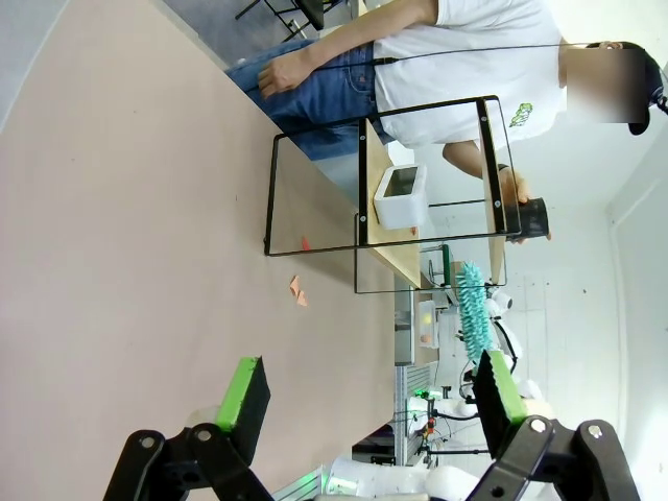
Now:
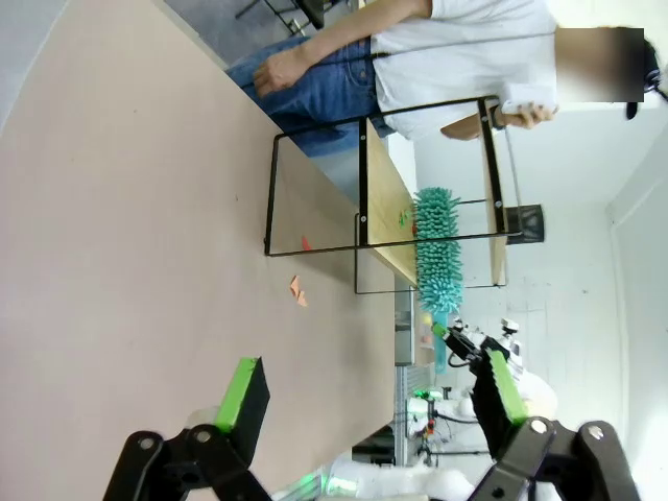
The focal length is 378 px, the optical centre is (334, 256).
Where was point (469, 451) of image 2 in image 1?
[468, 450]
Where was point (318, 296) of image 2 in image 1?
[318, 296]
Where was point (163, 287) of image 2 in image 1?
[164, 287]
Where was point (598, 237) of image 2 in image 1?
[598, 237]
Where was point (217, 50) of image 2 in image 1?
[217, 50]
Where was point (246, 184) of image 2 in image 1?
[247, 184]
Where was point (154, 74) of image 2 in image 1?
[155, 75]
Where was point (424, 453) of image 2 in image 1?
[424, 452]
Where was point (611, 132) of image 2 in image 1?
[610, 134]
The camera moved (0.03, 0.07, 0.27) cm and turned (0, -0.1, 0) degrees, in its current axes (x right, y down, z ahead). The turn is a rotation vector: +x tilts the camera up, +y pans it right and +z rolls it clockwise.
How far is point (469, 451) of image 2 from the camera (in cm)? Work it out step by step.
In image 1: (468, 450)
Lens distortion: too large to triangulate
Depth by eye ≈ 278.4 cm
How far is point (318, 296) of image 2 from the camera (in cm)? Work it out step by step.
In image 1: (318, 296)
Lens distortion: small
Without the rotation = (318, 296) rotated by (0, 0.1, 0) degrees = (319, 296)
Disparity in x = 319 − 318 = 1 px, too small to triangulate
Depth by eye ≈ 71.7 cm
